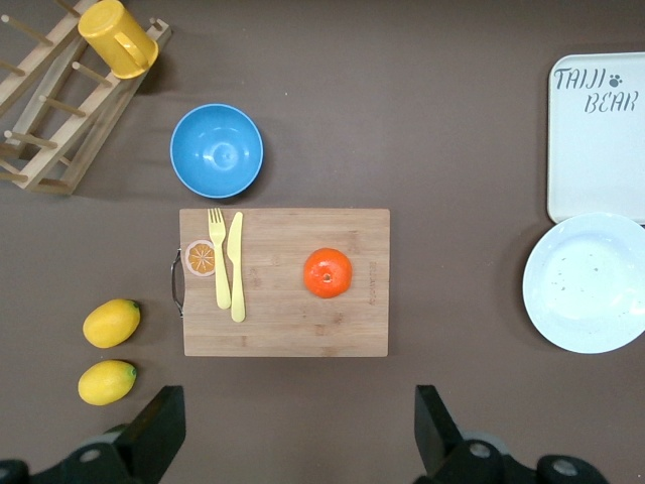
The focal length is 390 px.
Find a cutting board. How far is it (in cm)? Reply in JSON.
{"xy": [289, 322], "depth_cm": 62.1}
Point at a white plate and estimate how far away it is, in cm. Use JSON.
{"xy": [583, 287], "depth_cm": 63.2}
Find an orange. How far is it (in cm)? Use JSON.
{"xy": [328, 266], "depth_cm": 55.8}
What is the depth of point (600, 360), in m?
0.64
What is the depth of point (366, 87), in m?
0.60
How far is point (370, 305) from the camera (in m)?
0.62
